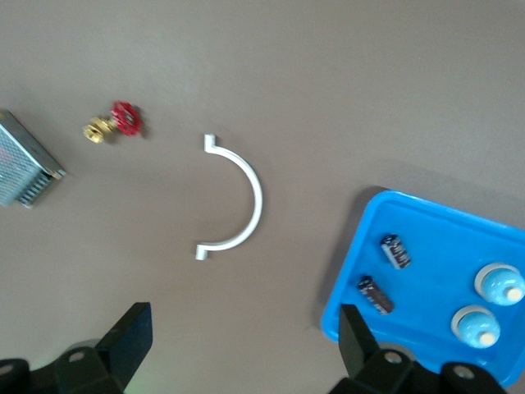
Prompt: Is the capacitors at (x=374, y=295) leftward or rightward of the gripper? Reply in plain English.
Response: Horizontally, the capacitors at (x=374, y=295) is offset from the gripper to the right.

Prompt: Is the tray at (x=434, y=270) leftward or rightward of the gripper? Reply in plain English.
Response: Horizontally, the tray at (x=434, y=270) is offset from the gripper to the right.

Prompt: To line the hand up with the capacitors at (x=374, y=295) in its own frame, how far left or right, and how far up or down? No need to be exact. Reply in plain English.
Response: To center the capacitors at (x=374, y=295) on the tool axis, the gripper moves 18 centimeters right and 12 centimeters down.

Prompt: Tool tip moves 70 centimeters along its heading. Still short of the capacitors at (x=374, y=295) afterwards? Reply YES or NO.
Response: NO

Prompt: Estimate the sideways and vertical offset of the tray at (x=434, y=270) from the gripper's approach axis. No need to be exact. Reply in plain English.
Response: Aligning the claw with the tray at (x=434, y=270) in gripper coordinates takes 28 centimeters right and 8 centimeters down.

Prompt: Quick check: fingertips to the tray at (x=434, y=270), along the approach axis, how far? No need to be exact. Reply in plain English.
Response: For the fingertips to be even with the tray at (x=434, y=270), the arm must advance 34 centimeters.

